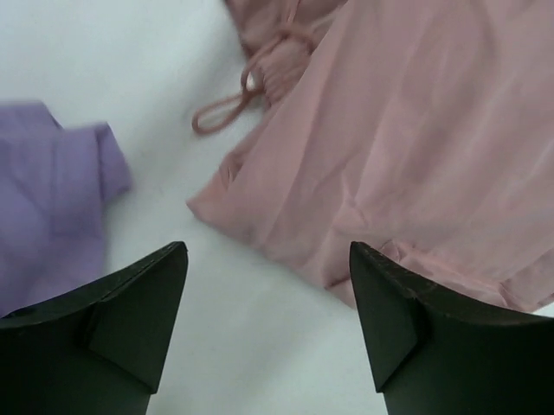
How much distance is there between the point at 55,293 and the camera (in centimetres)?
25.1

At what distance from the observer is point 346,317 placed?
0.315 metres

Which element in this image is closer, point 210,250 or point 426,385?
point 426,385

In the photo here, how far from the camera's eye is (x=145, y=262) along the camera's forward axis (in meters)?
0.117

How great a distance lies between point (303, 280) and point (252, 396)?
124 mm

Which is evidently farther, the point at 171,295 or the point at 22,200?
the point at 22,200

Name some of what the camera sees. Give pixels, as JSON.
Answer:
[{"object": "trousers", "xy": [416, 130]}]

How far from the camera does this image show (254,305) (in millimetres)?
309

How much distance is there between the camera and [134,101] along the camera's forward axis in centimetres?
28.1

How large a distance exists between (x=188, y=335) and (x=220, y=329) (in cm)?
3.0

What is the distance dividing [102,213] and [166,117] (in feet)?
0.330

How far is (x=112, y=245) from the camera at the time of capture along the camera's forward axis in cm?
29.6

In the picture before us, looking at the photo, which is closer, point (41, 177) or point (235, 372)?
point (41, 177)

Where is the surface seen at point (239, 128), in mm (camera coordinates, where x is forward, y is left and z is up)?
(288, 34, 72)

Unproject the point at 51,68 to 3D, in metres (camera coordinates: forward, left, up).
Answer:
(0.275, 0.187, 0.118)

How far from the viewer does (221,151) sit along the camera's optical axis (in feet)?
0.951

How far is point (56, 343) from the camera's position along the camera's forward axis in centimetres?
6.4

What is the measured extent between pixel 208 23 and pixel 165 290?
0.787ft
